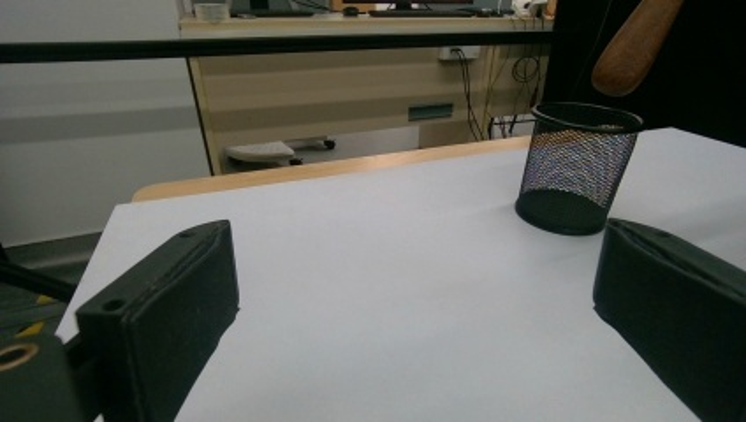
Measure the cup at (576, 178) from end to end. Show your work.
Actual span ≈ 12.6 cm
Opposite edges: (567, 234), (589, 104)
Span in pixels = √((589 - 567)² + (234 - 104)²) = 132 px
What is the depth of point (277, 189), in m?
0.415
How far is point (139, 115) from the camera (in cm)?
118.2
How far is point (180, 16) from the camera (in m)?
1.160
